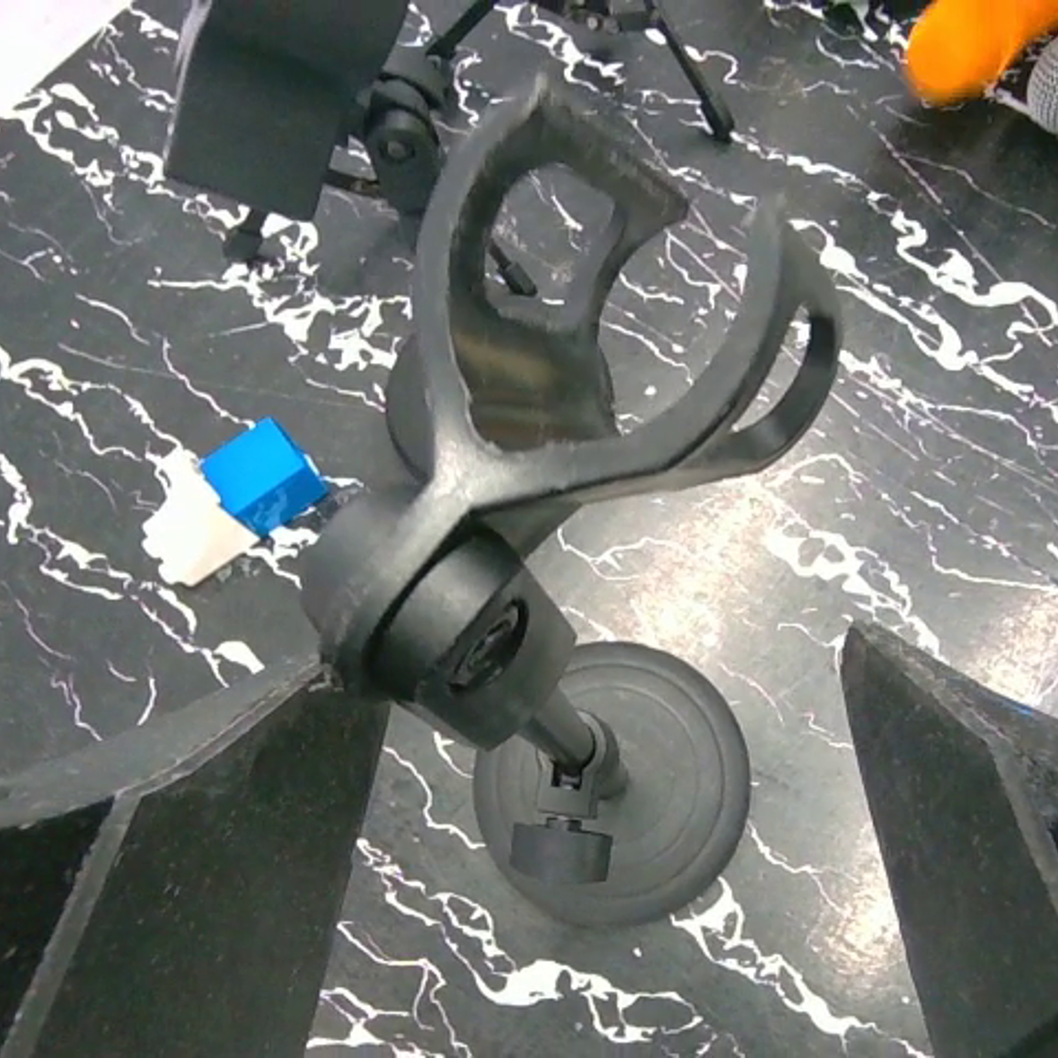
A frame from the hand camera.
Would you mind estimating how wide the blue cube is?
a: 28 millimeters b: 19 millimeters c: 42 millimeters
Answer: c
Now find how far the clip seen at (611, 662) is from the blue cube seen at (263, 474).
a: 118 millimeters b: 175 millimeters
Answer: b
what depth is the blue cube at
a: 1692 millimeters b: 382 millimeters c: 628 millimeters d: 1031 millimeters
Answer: b
